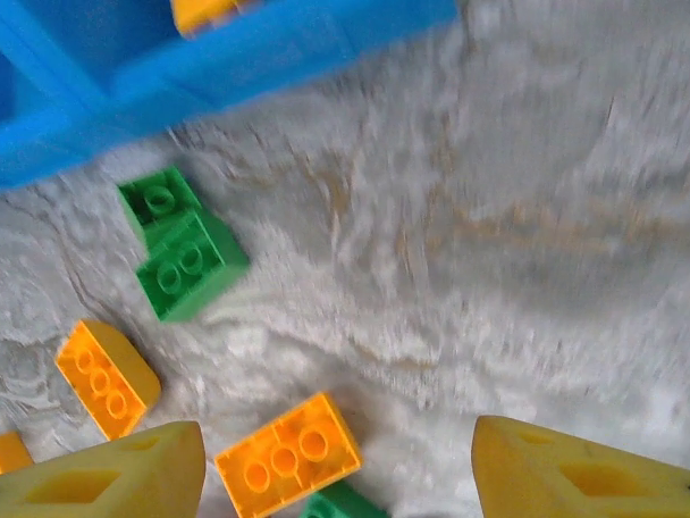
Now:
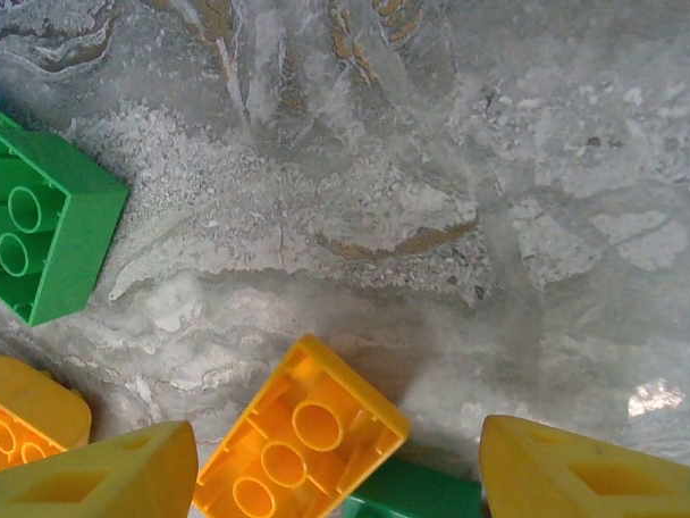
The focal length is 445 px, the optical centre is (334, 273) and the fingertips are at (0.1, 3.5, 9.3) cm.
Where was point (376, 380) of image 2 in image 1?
[354, 431]
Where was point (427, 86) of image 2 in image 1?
[436, 288]
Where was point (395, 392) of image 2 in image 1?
[362, 443]
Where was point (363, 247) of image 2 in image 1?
[373, 355]
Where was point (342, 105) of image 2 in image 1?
[390, 278]
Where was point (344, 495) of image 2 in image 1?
[313, 488]
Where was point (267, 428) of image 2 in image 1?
[282, 436]
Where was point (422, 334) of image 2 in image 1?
[388, 415]
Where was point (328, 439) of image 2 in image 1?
[317, 453]
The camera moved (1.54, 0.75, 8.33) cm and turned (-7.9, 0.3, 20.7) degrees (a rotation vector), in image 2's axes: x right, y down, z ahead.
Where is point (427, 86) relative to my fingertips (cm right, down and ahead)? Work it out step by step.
In image 1: (436, 288)
Lens distortion: small
Corrected for the turn = (436, 288) rotated by (7.9, -0.3, -20.7) degrees = (422, 191)
Disparity in y = 191 − 86 = 105 px
Pixels from centre = 191 − 273 = -82 px
Depth = (focal length × move down − pixels from centre × move ahead) / disparity = (445 × 0.75 − (-82) × 8.33) / 105 = (333.75 − (-683.06)) / 105 = 1016.81 / 105 = 9.7 cm
Right of the camera = (x − centre x) × depth / focal length = (427 − 334) × 9.7 / 445 = 2.0 cm
Down from the camera = (y − centre y) × depth / focal length = (86 − 273) × 9.7 / 445 = -4.1 cm
Offset = (right, down, depth) − fingertips = (2.0, -4.1, 9.7) − (0.1, 3.5, 9.3) = (1.9, -7.6, 0.4) cm
Between the fingers? no
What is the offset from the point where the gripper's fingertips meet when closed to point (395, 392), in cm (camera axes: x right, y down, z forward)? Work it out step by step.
In image 1: (362, 443)
Lens distortion: small
Corrected for the turn = (362, 443) rotated by (7.9, -0.3, -20.7) degrees = (404, 358)
Disparity in y = 358 − 392 = -34 px
Pixels from centre = 358 − 273 = 85 px
Depth = (focal length × move down − pixels from centre × move ahead) / disparity = (445 × 0.75 − 85 × 8.33) / (-34) = (333.75 − 708.05) / (-34) = -374.3 / (-34) = 11.0 cm
Right of the camera = (x − centre x) × depth / focal length = (395 − 334) × 11.0 / 445 = 1.5 cm
Down from the camera = (y − centre y) × depth / focal length = (392 − 273) × 11.0 / 445 = 2.9 cm
Offset = (right, down, depth) − fingertips = (1.5, 2.9, 11.0) − (0.1, 3.5, 9.3) = (1.4, -0.6, 1.7) cm
Between the fingers? no
